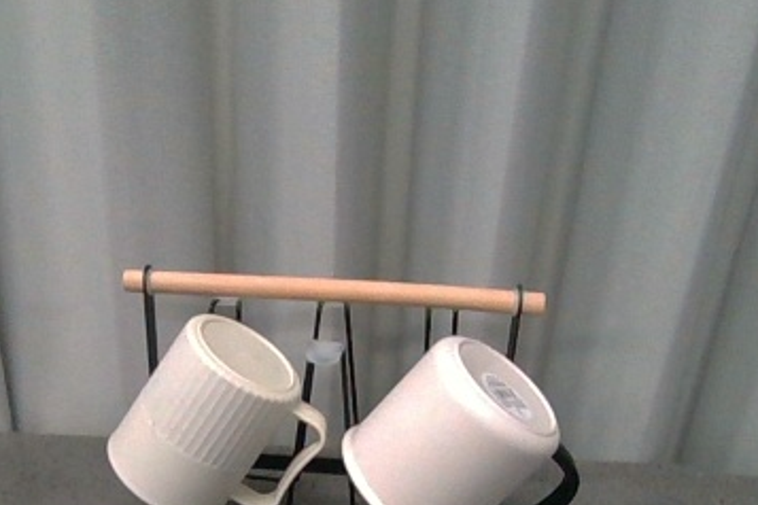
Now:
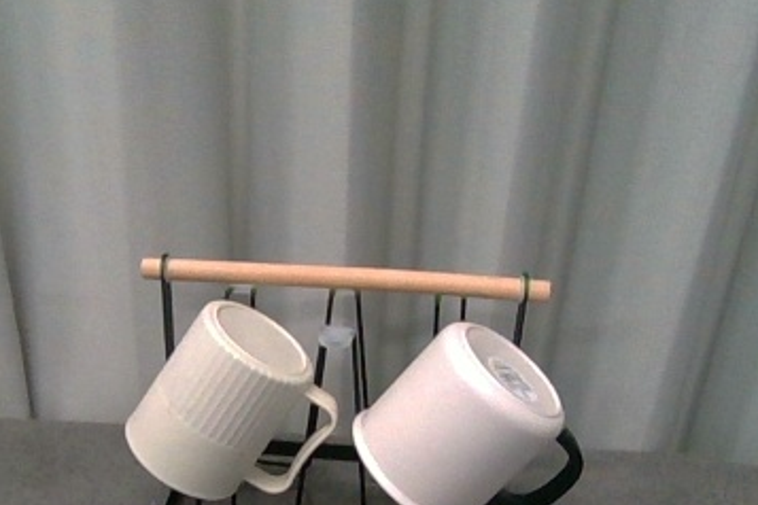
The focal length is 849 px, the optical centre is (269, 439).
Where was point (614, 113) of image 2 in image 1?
[609, 117]
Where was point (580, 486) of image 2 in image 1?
[576, 502]
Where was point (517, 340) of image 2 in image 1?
[510, 353]
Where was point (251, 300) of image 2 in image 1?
[237, 312]
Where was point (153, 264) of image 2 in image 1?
[136, 276]
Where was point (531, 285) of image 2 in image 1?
[525, 297]
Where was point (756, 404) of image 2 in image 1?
[753, 412]
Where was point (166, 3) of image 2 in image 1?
[147, 5]
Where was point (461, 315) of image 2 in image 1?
[453, 326]
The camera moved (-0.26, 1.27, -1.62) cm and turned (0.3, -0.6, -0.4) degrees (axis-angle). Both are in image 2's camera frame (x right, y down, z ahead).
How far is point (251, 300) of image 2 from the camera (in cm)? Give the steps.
Match in image 1: (237, 312)
Lens distortion: small
Corrected for the turn = (237, 312) rotated by (-0.3, 0.6, 0.4) degrees = (247, 316)
Disparity in y = 316 - 300 = 16 px
Pixels from centre = 316 - 439 = -123 px
Depth = (focal length * move down - pixels from centre * move ahead) / disparity = (849 * 1.27 - (-123) * (-1.62)) / 16 = (1078.23 - 199.26) / 16 = 878.97 / 16 = 54.9 cm
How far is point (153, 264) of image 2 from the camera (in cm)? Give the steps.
Match in image 1: (136, 276)
Lens distortion: small
Corrected for the turn = (136, 276) rotated by (-0.3, 0.6, 0.4) degrees = (146, 280)
Disparity in y = 280 - 264 = 16 px
Pixels from centre = 280 - 439 = -159 px
Depth = (focal length * move down - pixels from centre * move ahead) / disparity = (849 * 1.27 - (-159) * (-1.62)) / 16 = (1078.23 - 257.58) / 16 = 820.65 / 16 = 51.3 cm
